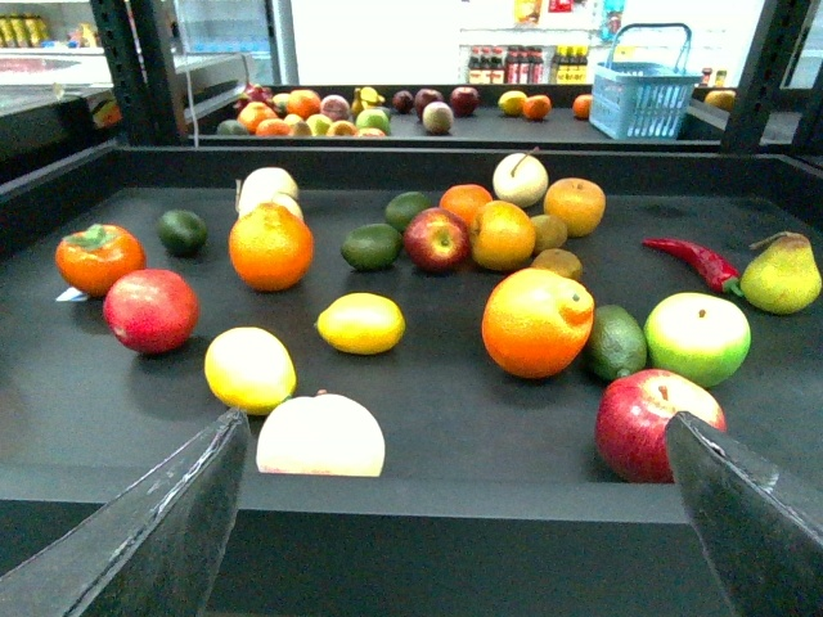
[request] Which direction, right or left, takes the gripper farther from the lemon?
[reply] right
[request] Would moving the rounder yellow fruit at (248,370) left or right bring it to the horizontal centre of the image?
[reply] right
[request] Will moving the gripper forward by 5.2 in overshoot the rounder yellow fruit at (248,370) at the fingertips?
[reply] no
